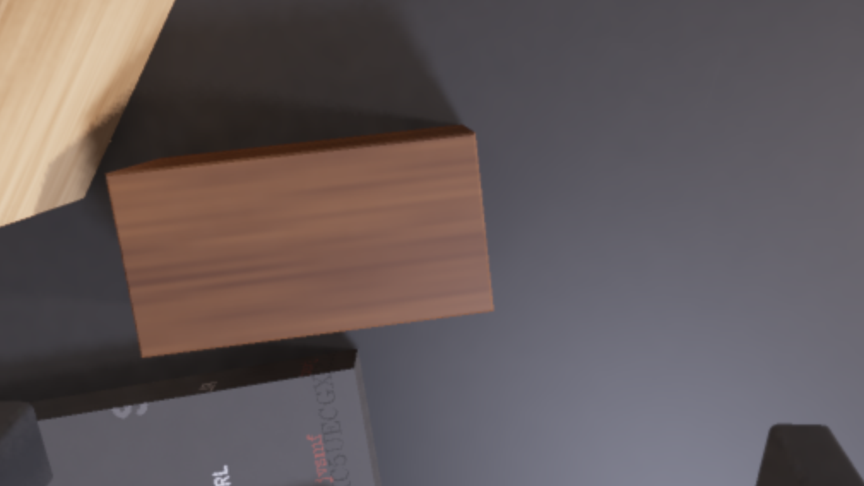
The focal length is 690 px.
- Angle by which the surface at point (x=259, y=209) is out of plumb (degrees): 90
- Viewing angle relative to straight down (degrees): 13
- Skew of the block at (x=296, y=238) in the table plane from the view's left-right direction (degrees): 7
